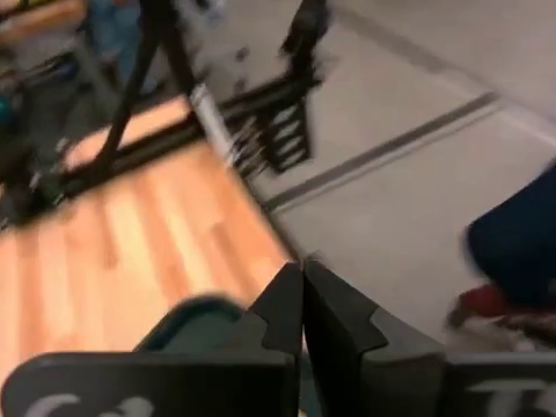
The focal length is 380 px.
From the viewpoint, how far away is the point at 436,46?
2.436m

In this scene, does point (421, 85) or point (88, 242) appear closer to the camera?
point (88, 242)

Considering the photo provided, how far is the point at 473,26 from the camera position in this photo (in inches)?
99.59

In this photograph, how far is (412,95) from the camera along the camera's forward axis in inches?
84.14

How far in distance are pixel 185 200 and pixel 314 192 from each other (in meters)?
1.150

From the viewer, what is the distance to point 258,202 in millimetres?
633

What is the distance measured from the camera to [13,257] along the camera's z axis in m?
0.644

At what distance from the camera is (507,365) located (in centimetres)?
3.6

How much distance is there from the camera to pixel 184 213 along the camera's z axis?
64.4cm

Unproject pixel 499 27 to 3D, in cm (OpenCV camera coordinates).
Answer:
(143.4, -117.3, 247.0)

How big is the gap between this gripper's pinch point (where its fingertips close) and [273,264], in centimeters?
44.1

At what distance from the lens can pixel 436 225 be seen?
1.530 m

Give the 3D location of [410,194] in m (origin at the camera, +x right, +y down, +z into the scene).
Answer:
(0.578, -0.063, 1.660)

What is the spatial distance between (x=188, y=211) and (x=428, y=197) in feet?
4.172

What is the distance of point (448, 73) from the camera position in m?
2.214

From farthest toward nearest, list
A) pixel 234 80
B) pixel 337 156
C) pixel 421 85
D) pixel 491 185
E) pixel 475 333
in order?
1. pixel 234 80
2. pixel 421 85
3. pixel 337 156
4. pixel 491 185
5. pixel 475 333

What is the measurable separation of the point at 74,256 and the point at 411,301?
111.3 cm

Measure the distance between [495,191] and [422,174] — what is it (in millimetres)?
299

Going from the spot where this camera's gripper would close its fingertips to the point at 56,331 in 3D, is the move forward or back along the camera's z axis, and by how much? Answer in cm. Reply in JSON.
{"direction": "forward", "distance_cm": 42.1}

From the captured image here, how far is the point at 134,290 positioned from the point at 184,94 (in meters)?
0.371

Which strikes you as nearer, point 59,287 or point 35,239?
point 59,287

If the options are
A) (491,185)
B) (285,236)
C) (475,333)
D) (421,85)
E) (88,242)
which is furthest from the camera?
(421,85)

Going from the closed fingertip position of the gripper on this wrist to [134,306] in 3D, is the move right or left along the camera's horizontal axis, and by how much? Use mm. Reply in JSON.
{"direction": "left", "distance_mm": 215}

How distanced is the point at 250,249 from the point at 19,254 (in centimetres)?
42.9

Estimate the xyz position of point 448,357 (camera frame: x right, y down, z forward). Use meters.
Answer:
(0.016, 0.014, 0.036)

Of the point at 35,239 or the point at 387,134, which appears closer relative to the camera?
the point at 35,239

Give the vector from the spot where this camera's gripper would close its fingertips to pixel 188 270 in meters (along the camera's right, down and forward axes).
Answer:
(-0.143, 0.074, 0.454)
